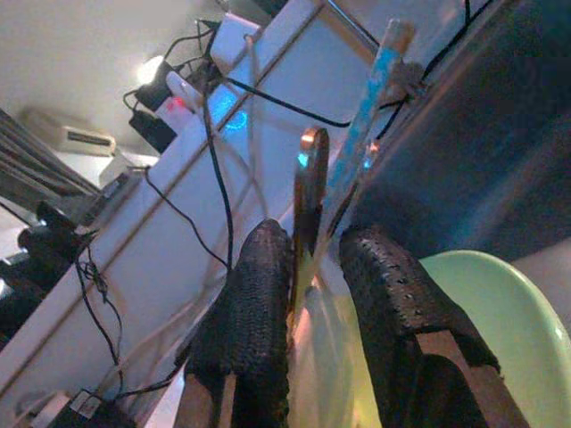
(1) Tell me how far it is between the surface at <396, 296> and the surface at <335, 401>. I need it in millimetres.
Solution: Just about 128 millimetres.
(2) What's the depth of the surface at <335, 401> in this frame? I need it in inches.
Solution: It's 6.8 inches away.
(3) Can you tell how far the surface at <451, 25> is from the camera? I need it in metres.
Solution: It's about 0.553 metres away.
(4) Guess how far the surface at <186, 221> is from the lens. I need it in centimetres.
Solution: Estimated at 54.3 centimetres.
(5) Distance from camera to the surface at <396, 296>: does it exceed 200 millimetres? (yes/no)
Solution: No
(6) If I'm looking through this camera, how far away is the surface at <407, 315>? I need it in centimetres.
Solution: The surface at <407, 315> sits about 6.5 centimetres away.
